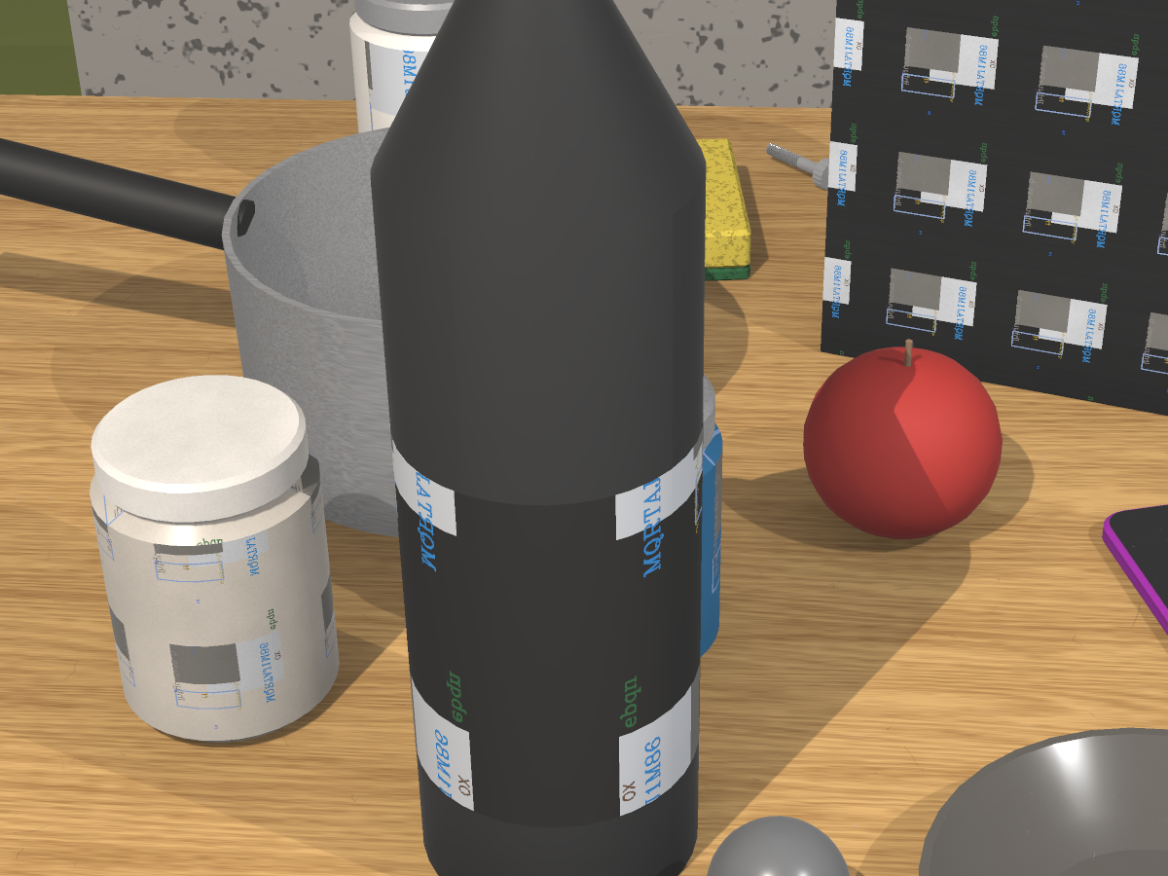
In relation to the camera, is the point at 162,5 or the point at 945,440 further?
the point at 162,5

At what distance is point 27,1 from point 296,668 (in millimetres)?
2507

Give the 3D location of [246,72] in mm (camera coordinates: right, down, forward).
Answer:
(-212, -230, 1386)

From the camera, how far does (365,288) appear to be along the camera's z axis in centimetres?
94.8

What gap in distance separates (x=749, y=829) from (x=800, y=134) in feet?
1.82

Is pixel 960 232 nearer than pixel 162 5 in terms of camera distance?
Yes

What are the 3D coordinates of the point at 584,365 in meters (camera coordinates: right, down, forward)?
(0.000, -0.018, 0.560)

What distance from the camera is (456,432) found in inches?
22.72

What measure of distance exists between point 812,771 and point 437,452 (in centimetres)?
20.7

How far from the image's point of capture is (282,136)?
1.14 metres

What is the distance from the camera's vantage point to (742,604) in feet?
2.62

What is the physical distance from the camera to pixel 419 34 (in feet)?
3.22

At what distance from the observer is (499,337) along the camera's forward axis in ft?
1.82

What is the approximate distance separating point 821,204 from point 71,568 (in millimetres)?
418

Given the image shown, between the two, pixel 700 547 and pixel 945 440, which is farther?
pixel 945 440

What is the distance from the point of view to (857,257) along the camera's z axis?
91.3 cm

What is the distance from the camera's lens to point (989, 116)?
85.8 centimetres
